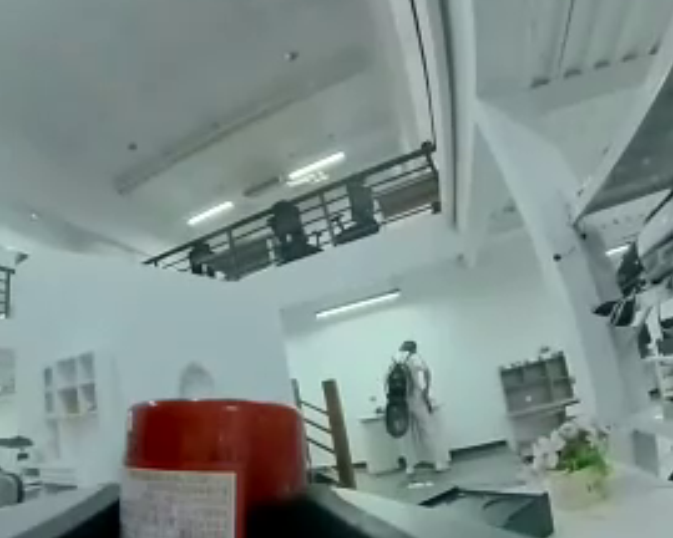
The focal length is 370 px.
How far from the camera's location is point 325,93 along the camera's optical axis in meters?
6.079

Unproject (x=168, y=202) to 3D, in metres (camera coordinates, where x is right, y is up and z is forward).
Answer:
(-3.399, 1.454, 7.272)

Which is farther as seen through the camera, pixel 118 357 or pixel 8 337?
pixel 8 337

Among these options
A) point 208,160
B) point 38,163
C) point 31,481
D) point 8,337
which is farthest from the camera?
point 208,160

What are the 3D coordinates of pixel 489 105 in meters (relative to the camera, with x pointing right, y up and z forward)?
(0.832, 0.853, 1.998)

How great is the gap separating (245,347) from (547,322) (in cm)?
383.2

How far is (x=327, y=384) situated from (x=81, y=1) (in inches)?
211.79

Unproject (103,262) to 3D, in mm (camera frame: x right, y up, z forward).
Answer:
(-2558, 124, 3664)

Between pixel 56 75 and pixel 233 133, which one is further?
pixel 233 133

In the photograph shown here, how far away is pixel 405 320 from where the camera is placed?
5186 mm

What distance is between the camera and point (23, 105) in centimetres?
408.7

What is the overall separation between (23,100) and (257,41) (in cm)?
347.4

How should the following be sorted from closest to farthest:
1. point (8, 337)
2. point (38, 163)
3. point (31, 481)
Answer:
1. point (31, 481)
2. point (8, 337)
3. point (38, 163)

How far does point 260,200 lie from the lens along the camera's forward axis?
25.760 ft

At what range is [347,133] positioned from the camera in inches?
278.14

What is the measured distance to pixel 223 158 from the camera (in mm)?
6729

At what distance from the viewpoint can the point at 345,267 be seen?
4.709 meters

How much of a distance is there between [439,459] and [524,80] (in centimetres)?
389.7

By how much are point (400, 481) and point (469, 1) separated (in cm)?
411.9

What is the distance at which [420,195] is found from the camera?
15.522 feet

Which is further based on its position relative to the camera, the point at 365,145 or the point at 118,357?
the point at 365,145

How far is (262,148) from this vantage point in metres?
6.810

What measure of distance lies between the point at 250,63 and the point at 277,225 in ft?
7.973
